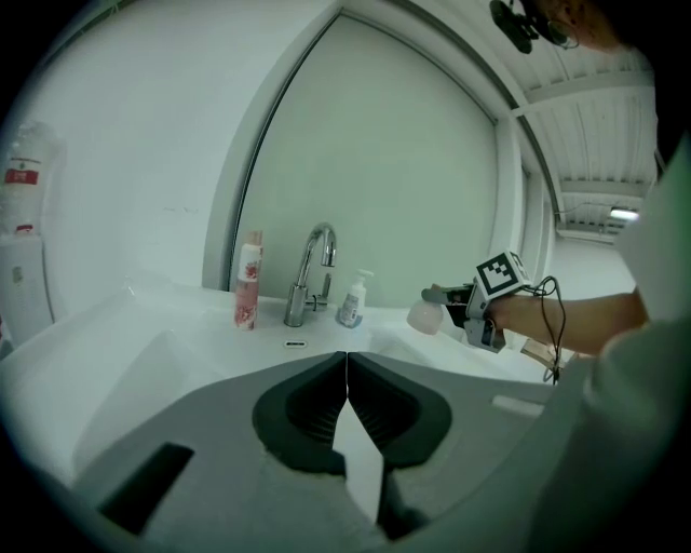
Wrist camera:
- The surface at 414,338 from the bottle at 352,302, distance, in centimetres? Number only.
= 25.8
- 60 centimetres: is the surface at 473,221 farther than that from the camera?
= Yep
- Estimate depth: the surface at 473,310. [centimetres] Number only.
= 21.9
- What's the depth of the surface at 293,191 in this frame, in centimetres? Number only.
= 51.9
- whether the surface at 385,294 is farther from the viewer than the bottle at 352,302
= Yep
